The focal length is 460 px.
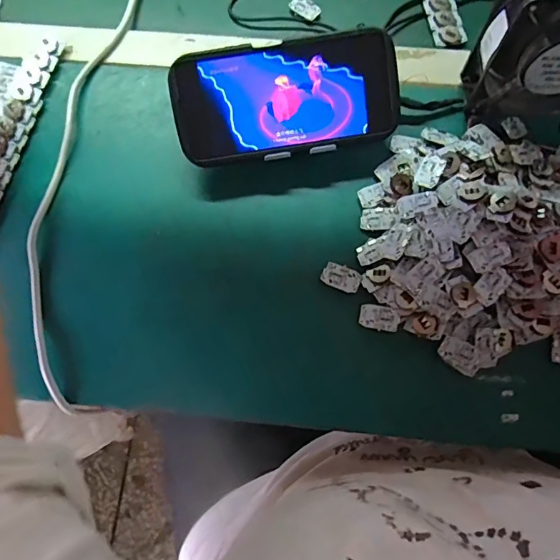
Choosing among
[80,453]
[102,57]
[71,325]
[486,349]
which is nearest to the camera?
[486,349]

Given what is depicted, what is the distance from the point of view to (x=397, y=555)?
0.207 meters

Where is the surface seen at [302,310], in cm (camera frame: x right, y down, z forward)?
(1.9, 2.4, 36.8)

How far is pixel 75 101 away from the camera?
0.417m

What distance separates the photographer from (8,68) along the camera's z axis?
423 millimetres

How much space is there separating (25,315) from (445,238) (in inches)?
12.89

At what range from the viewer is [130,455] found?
1.009 m

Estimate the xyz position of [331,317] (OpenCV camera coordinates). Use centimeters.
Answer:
(4.1, 3.0, 36.2)

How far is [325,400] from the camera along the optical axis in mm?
367

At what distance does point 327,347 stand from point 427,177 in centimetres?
15.6

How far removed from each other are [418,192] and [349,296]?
0.324ft

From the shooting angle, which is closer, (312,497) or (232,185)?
(312,497)

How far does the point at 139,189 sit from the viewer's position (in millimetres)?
402

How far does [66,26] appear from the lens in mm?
438

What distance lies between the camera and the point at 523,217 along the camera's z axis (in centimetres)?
33.4

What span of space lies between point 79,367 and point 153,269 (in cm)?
9.6

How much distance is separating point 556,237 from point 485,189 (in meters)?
0.063

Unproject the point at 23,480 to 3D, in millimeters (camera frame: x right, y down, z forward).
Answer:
(-111, 87, 200)

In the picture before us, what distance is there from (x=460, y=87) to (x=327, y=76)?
0.134 meters

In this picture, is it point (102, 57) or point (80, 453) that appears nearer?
point (102, 57)

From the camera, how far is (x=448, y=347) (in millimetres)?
334

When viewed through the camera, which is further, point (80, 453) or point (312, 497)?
point (80, 453)

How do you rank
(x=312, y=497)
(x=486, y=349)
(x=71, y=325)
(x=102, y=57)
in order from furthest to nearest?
1. (x=102, y=57)
2. (x=71, y=325)
3. (x=486, y=349)
4. (x=312, y=497)
